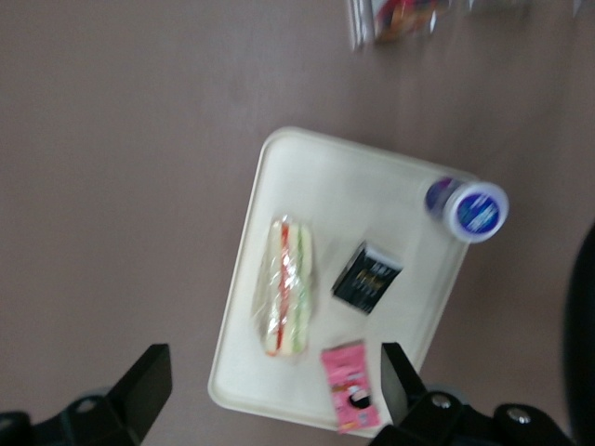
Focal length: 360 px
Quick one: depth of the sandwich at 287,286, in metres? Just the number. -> 0.429
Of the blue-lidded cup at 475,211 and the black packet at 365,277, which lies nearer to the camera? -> blue-lidded cup
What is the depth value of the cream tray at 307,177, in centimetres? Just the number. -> 41.6
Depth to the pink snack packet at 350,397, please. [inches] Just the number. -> 18.6
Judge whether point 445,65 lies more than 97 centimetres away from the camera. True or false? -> false
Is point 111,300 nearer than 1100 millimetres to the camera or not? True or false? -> true
